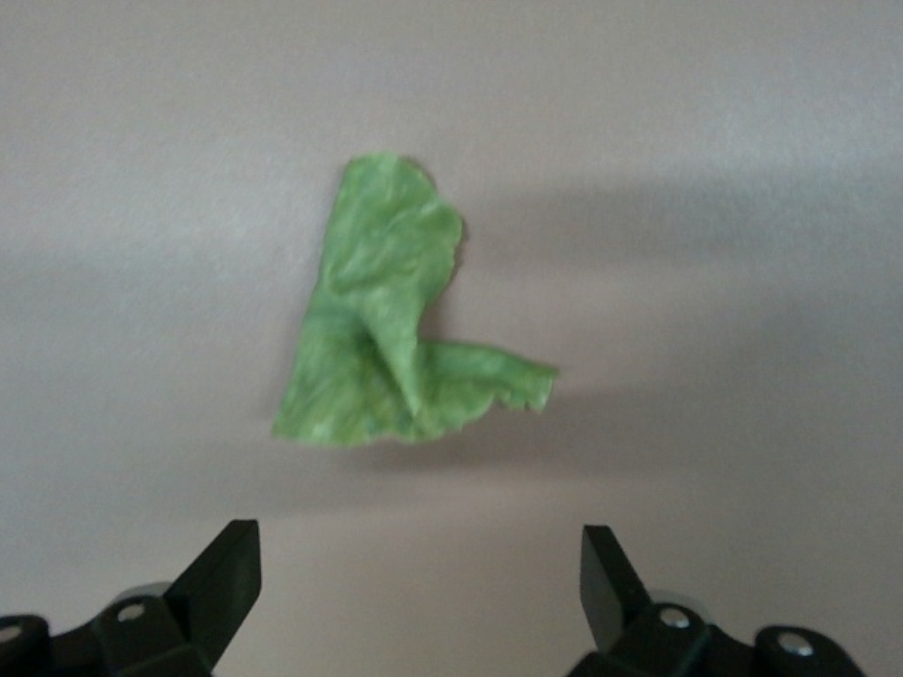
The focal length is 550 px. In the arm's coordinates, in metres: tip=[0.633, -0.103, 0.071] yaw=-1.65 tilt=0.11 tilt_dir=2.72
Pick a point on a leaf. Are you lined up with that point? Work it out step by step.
Leaf: pixel (368, 381)
Spot straight below the gripper: (438, 458)
Offset right in the picture ≈ -0.023 m
Offset up in the picture ≈ 0.040 m
Picture right, in the arm's axes = (cos(yaw), sin(yaw)) = (cos(-1.65), sin(-1.65)) = (-0.079, -0.997)
Picture up, in the arm's axes = (-sin(yaw), cos(yaw)) = (0.997, -0.079)
Move = offset right × picture right + offset up × picture up = -0.023 × (-0.079, -0.997) + 0.040 × (0.997, -0.079) = (0.042, 0.020) m
Goal = tip + move = (0.633, -0.103) + (0.042, 0.020) = (0.675, -0.083) m
Length of the move = √(0.042² + 0.020²) = 0.047 m
Lined up (within 0.02 m)? 0.047 ≥ 0.02, so no
